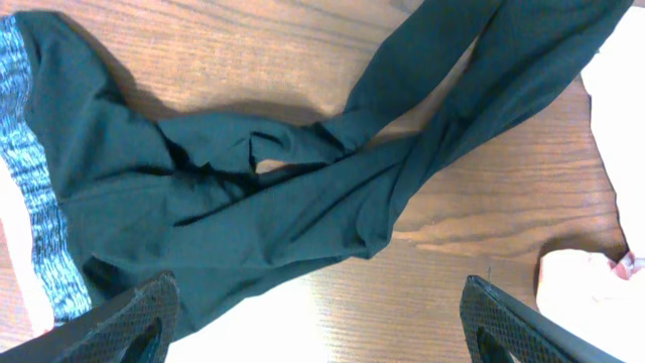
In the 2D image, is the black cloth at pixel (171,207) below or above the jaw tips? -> above
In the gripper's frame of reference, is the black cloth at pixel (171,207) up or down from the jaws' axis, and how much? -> 7.0 centimetres down
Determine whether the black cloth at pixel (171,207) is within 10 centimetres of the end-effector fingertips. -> no
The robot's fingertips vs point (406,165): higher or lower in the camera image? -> lower
